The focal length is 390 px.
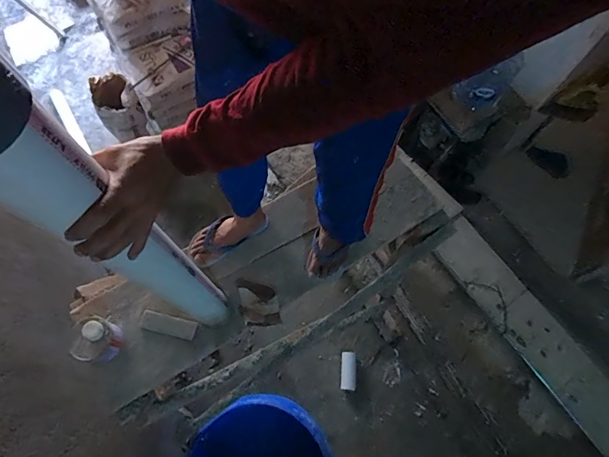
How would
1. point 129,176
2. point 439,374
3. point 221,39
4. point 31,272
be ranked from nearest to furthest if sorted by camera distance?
point 129,176
point 221,39
point 31,272
point 439,374

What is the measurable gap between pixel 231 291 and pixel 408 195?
618mm

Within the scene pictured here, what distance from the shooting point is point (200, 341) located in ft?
3.45

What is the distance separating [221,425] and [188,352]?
1275 mm

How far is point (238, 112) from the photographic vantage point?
1.305ft

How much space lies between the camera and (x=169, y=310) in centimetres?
108.5

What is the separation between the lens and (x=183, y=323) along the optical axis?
1074 mm

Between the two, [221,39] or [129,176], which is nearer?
[129,176]

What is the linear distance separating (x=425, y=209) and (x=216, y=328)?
719mm

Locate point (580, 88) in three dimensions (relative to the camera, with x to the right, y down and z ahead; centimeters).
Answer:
(41.7, -21.2, 61.4)

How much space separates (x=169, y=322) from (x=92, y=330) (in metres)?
0.20

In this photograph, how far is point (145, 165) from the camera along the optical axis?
414mm

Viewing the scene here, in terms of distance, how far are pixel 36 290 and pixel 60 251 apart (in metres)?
0.20

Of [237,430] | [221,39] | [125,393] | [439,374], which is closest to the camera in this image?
[221,39]

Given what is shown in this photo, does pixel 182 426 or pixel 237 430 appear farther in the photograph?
pixel 237 430

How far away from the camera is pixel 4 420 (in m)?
1.01

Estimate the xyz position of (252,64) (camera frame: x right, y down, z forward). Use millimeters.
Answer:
(-81, -254, 602)

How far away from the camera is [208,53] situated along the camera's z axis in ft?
1.96

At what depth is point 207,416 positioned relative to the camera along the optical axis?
169.3 cm

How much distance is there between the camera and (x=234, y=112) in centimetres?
40.2

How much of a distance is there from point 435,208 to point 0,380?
138.0 centimetres

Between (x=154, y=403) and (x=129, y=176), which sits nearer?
(x=129, y=176)

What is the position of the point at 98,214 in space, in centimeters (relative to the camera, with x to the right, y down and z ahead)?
(-20.4, -1.4, 37.8)
